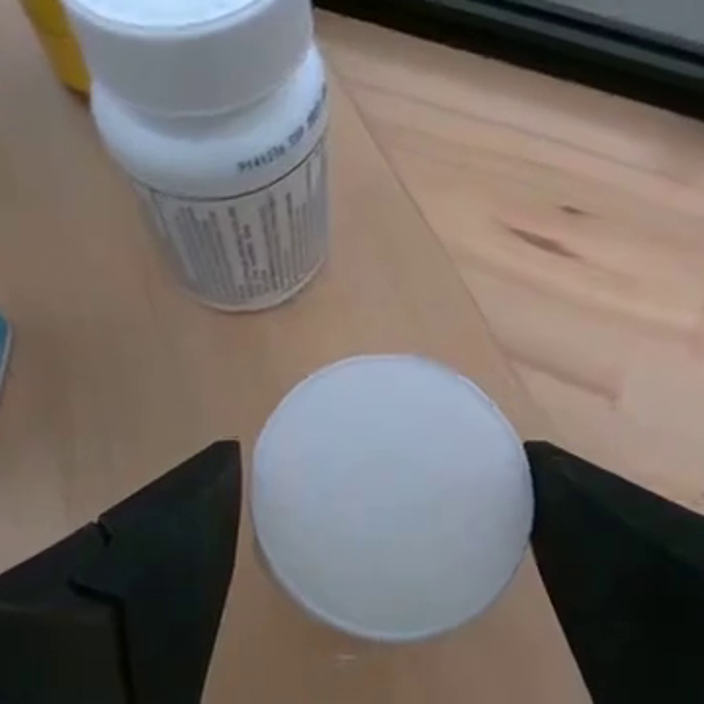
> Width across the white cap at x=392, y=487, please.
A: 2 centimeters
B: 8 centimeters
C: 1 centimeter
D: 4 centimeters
D
